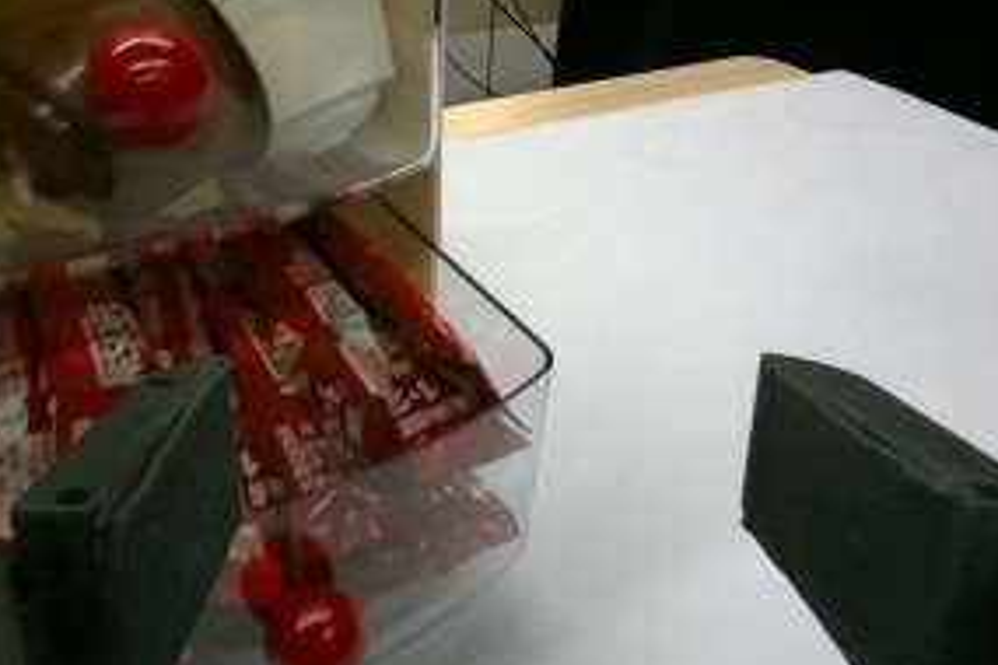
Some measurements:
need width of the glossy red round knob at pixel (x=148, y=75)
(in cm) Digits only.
1.6

